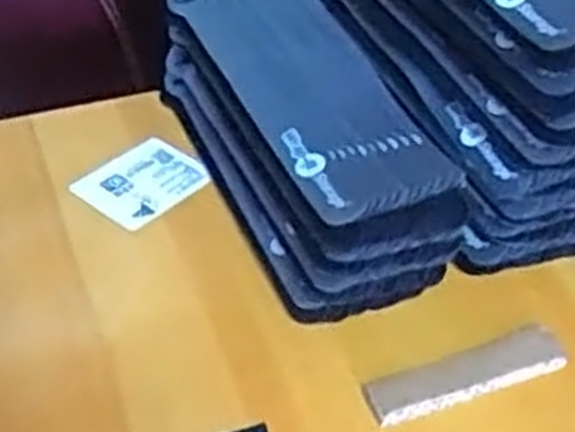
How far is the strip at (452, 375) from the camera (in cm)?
38.6
